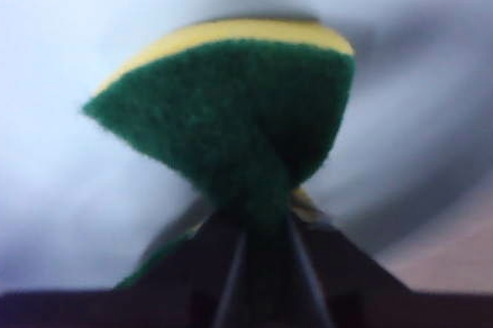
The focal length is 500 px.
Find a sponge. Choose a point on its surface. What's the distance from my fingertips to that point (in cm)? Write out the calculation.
Where the fingertips would meet: at (265, 194), depth ≈ 13.4 cm
Sponge: at (236, 102), depth ≈ 12.2 cm
Forward = object depth − fingertip depth = 12.2 − 13.4 = -1.2 cm
Right of the fingertips ≈ -0.7 cm
Down from the fingertips ≈ -2.4 cm
Distance = √(forward² + right² + down²) = √((-1.2)² + (-0.7)² + (-2.4)²) = 2.8 cm
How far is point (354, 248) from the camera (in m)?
0.09
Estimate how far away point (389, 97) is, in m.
0.16
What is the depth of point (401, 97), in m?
0.16
